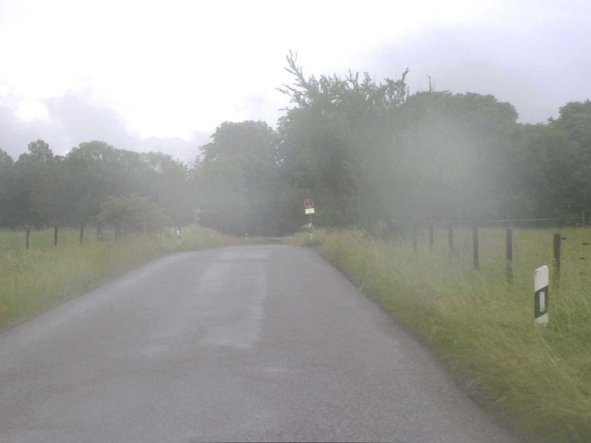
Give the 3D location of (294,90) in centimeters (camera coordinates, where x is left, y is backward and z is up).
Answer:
(4, -5876, 606)

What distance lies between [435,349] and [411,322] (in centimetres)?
323

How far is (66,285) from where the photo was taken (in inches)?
888

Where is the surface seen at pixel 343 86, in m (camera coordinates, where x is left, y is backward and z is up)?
(-2.09, -54.94, 5.82)

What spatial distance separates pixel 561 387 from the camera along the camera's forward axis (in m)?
8.82

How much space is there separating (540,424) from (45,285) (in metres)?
14.8

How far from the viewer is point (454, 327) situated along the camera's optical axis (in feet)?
47.9

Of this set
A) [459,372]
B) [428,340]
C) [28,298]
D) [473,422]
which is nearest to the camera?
[473,422]

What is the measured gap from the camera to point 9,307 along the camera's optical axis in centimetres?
1802

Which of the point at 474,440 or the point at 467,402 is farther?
the point at 467,402

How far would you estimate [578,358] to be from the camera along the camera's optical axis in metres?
10.5

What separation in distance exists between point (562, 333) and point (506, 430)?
262 cm

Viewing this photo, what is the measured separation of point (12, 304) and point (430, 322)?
5.94 meters

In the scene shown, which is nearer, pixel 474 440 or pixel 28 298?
pixel 474 440

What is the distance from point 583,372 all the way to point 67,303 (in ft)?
41.2

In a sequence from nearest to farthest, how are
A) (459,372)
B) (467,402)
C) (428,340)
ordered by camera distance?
(467,402), (459,372), (428,340)

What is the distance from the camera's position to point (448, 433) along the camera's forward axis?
28.7 ft

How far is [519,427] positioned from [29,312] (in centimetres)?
1029

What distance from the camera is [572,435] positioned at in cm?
823

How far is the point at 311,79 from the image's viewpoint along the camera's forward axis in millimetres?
56041

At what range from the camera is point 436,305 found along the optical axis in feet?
49.3

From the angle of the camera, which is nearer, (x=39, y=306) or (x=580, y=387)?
(x=580, y=387)

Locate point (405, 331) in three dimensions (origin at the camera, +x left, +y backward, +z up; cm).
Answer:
(-138, -1582, -136)
